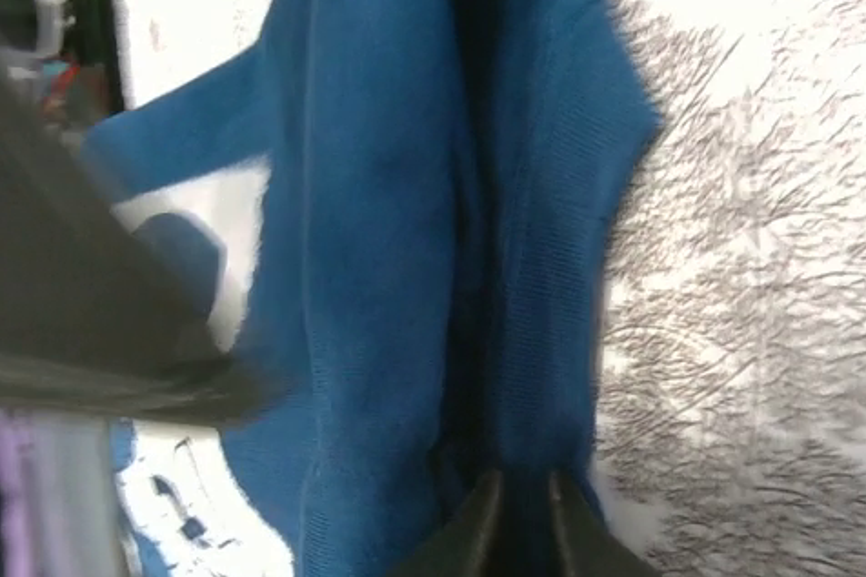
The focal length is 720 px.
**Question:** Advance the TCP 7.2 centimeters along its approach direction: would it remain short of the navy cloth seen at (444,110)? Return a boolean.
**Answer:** false

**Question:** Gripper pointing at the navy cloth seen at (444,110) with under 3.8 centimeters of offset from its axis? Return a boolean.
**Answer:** false

